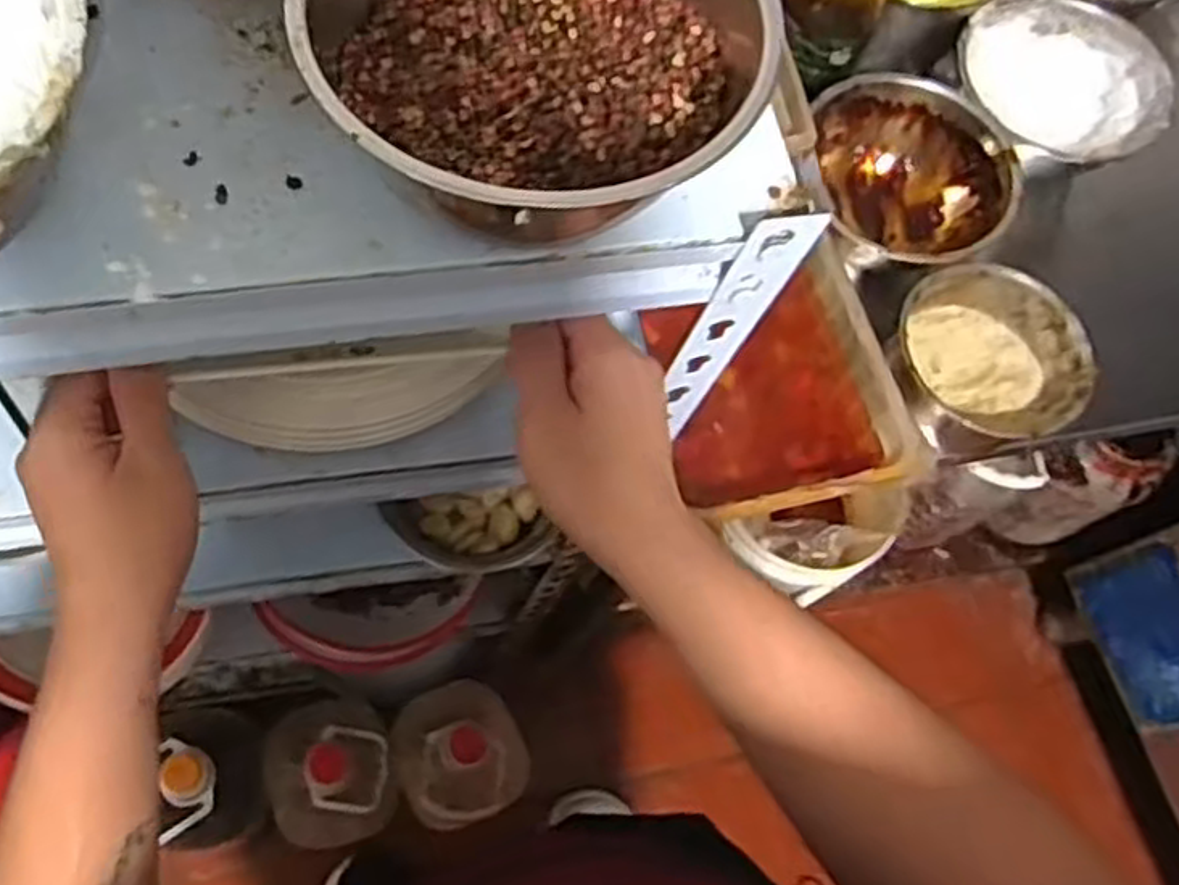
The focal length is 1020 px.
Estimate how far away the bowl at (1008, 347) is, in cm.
76.8
